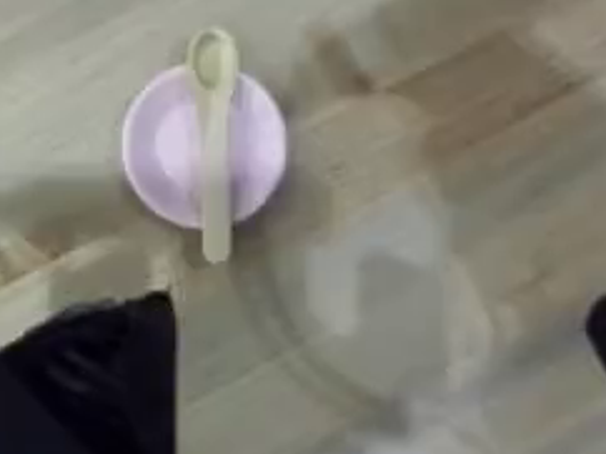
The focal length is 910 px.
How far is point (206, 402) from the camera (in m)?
0.443
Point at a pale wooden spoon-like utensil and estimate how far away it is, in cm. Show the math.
Location: (211, 56)
Edge pixels: (214, 28), (214, 262)
Span in pixels = 262 - 28 = 234 px
True span ≈ 11.1 cm
Depth = focal length * true span / span in pixels = 910 * 11.1 / 234 = 43.2 cm
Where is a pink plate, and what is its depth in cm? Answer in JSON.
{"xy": [161, 119], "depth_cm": 44.0}
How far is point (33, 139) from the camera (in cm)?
44.1
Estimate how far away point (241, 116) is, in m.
0.442
